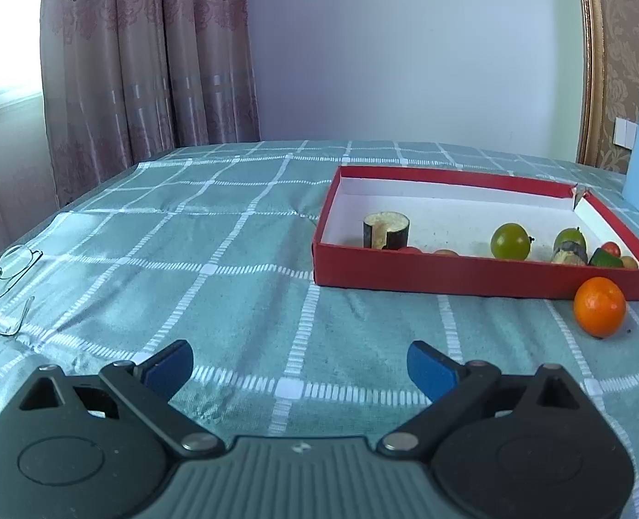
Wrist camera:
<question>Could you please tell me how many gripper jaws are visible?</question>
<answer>Two jaws</answer>
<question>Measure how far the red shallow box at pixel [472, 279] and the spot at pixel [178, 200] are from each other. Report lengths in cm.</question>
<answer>That's roughly 34.8 centimeters.</answer>
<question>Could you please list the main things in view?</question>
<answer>Shallow box, fruit and vegetable pieces, checked tablecloth, glasses, curtain, gripper</answer>
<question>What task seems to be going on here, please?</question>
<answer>The gripper seems to be sorting or moving fruit and vegetable pieces into or out of a box.</answer>
